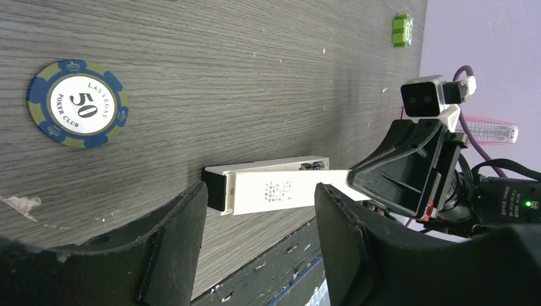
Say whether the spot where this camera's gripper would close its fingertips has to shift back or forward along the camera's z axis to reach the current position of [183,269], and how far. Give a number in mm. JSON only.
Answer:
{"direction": "back", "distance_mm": 47}

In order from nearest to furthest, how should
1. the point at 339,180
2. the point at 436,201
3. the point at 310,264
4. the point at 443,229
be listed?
the point at 339,180 < the point at 436,201 < the point at 310,264 < the point at 443,229

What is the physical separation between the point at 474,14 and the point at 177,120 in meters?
0.77

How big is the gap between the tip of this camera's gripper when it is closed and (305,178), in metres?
0.07

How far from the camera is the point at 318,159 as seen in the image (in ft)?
0.89

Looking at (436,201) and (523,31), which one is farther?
(523,31)

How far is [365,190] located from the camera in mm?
244

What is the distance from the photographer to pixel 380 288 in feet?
0.22

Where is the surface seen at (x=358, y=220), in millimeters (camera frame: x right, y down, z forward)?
(29, 22, 91)

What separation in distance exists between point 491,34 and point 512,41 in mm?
44

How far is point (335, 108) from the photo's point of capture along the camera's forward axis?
13.35 inches

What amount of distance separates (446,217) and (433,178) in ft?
0.33

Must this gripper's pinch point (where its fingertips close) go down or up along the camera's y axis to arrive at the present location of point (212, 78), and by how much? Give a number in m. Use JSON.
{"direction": "up", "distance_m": 0.069}

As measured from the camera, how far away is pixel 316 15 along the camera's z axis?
0.28 meters

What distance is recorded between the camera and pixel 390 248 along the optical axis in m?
0.06

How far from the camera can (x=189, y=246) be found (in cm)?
11.2

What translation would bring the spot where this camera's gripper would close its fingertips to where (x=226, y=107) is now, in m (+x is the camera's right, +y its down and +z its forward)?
(-0.029, -0.052, 0.049)

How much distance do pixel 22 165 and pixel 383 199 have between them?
0.25 meters

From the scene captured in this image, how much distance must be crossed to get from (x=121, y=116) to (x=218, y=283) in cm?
14.8

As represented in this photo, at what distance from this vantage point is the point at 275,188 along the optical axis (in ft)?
0.66

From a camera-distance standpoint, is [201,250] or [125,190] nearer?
[125,190]

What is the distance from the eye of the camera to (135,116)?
0.487 feet

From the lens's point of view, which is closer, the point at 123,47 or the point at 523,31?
the point at 123,47

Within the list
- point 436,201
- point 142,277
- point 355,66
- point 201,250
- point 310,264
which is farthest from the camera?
point 355,66

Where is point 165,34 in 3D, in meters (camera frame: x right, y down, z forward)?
(-0.059, -0.067, 0.155)

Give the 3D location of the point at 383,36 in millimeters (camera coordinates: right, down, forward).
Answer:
(183, -190, 443)

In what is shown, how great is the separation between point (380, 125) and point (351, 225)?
1.469 feet
